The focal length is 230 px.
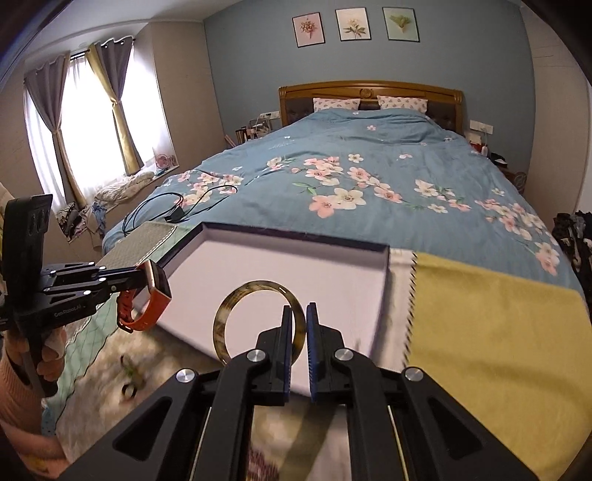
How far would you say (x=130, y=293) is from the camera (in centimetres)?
17.8

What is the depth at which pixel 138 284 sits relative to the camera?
0.175 meters

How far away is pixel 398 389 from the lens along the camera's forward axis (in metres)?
0.063

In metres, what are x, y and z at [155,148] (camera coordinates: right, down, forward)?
(-1.689, -1.276, 2.105)

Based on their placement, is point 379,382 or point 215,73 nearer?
point 379,382

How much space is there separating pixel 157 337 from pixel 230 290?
11.3 centimetres

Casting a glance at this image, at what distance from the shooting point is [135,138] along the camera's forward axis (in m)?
1.840

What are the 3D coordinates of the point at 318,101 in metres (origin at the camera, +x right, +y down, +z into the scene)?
(0.194, -1.450, 1.775)

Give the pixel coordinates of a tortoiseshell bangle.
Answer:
(236, 300)

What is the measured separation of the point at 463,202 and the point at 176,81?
9.183 ft

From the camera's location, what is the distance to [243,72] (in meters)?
1.936

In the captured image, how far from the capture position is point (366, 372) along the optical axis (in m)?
0.066

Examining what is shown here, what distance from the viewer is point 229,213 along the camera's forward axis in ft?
1.831

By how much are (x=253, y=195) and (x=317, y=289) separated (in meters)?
0.419

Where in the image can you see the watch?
(148,303)

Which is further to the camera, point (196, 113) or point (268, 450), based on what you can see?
point (196, 113)

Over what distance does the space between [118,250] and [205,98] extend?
2.684 meters

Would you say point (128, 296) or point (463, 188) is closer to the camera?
point (128, 296)

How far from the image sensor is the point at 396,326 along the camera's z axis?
205 millimetres

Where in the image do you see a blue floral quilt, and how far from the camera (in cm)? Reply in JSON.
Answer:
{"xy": [369, 177], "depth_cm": 68.6}
